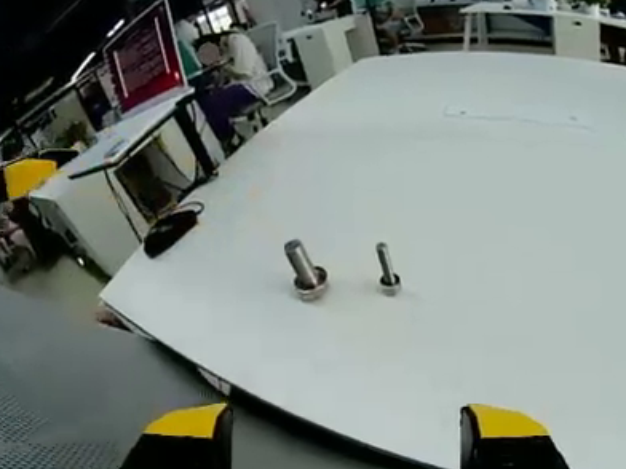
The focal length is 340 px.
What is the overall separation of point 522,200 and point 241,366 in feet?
1.25

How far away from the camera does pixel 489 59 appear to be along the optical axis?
0.84 metres

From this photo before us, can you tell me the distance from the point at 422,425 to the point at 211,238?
41.4cm

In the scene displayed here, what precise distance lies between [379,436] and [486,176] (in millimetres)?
362

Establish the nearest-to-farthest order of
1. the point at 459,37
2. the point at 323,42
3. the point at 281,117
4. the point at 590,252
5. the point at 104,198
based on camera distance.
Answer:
the point at 590,252, the point at 281,117, the point at 104,198, the point at 323,42, the point at 459,37

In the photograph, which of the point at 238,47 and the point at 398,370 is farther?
the point at 238,47

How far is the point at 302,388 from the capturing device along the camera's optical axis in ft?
0.91

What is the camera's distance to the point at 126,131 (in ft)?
2.28

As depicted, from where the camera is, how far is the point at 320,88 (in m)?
1.00

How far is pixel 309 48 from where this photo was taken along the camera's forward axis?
3514mm

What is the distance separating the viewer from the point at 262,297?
1.251ft

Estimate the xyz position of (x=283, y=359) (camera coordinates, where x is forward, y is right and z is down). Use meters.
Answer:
(0.307, -0.029, 0.120)

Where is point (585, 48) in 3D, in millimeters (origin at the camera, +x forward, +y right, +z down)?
(1783, 2203, -1633)

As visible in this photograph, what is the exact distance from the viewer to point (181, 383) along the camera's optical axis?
0.32 meters

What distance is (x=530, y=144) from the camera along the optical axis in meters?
0.44

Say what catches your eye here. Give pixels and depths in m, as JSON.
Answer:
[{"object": "white table", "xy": [550, 184], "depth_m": 0.365}, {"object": "thick metal stud", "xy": [305, 268], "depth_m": 0.338}, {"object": "thinner bolt", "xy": [387, 268], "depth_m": 0.311}]

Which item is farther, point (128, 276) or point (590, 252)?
point (128, 276)

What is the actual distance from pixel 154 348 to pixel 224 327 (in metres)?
0.12
